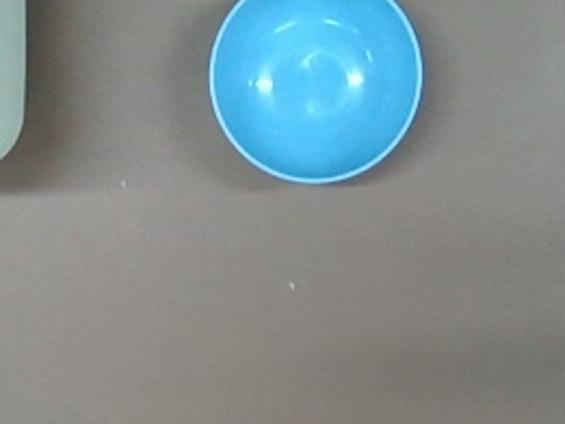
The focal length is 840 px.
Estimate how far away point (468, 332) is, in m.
0.606
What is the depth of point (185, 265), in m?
0.603
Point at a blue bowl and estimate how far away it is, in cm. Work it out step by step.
Position in the image: (317, 50)
Opposite edges: (211, 75), (421, 75)
Size in pixels = 421 - 211 = 210 px
Physical size: about 13.7 cm
Distance = focal length * physical size / size in pixels = 840 * 13.7 / 210 = 54.8 cm
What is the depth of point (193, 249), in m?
0.602
